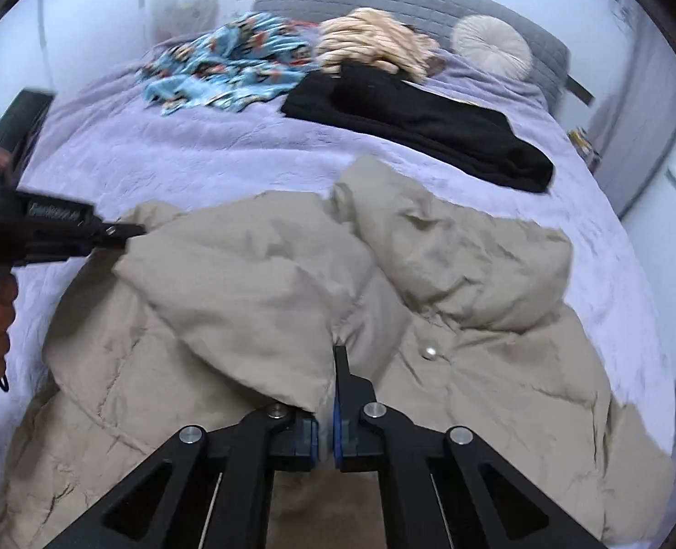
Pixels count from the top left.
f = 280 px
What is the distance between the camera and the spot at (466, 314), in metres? 0.181 m
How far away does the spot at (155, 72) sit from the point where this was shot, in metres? 0.464 m
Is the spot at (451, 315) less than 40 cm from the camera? yes
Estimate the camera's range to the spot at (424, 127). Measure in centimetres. 40.4 cm
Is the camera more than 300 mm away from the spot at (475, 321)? no
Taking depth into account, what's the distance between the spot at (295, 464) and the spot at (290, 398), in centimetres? 2.1 cm
